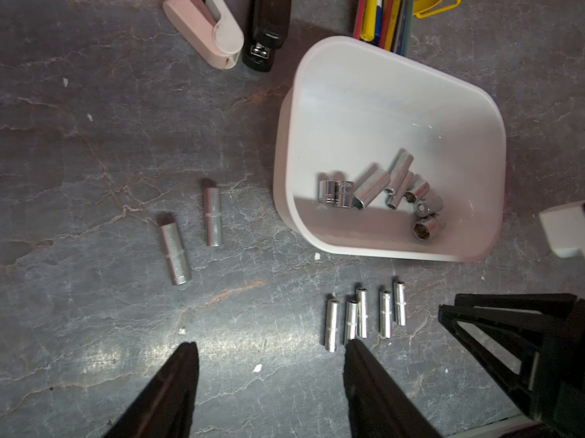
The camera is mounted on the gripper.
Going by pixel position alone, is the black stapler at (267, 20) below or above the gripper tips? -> Above.
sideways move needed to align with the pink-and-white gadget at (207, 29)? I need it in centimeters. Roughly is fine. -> 5 cm to the left.
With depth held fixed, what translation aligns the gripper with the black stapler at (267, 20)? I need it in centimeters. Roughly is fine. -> 0 cm to the left / 12 cm up.
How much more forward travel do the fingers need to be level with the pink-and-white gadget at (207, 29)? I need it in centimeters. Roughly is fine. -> Approximately 19 cm.
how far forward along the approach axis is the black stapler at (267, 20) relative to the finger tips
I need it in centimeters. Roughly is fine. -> Approximately 19 cm.
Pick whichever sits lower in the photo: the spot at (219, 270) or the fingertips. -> The fingertips.
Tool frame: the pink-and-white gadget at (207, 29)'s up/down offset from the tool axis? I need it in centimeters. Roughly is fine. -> 11 cm up.
